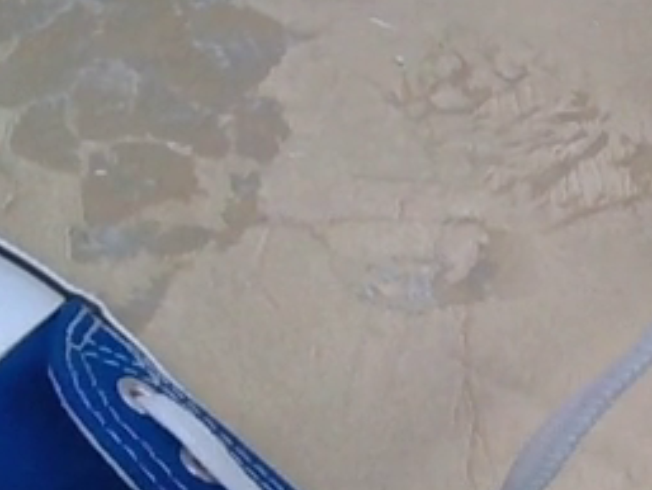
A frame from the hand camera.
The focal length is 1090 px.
Input: What is the distance between the camera and the spot at pixel 531,107 in inches? Leave out the unit.
Output: 13.2
Input: Check whether the distance from the camera to the spot at pixel 79,130 exceeds 20 in. True or false?
Output: false
Input: Please report the distance between the lens and the spot at pixel 84,79. Report lengths in inches. Leave out the unit.
Output: 11.2
